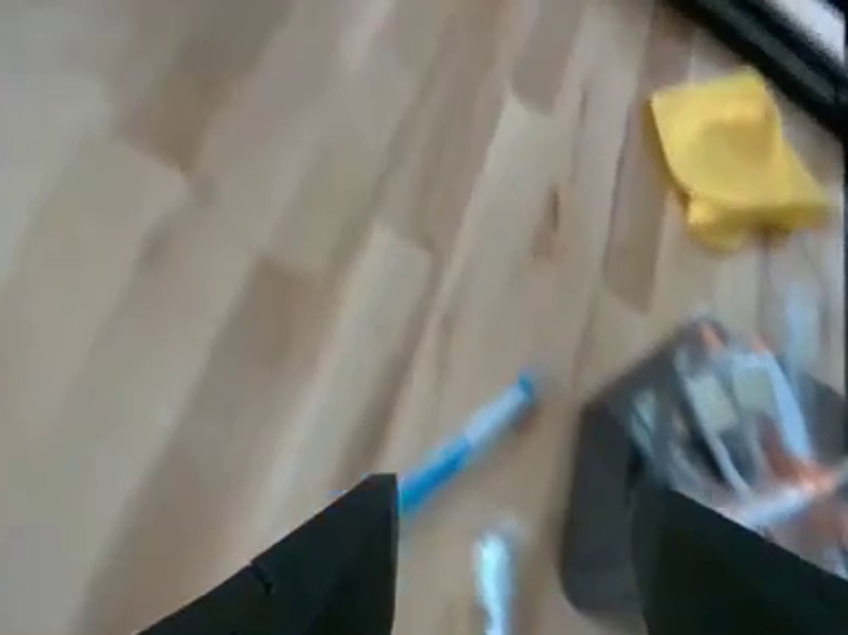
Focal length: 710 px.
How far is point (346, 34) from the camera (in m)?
0.403
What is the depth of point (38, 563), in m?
0.252
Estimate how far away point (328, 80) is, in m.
0.386
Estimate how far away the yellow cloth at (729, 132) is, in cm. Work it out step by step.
True size ≈ 11.3 cm
Edges: (712, 79), (761, 227)
Size in the image = √((761 − 712)² + (227 − 79)²) = 156 px
Depth = focal length × true size / size in the image = 710 × 11.3 / 156 = 51.4 cm
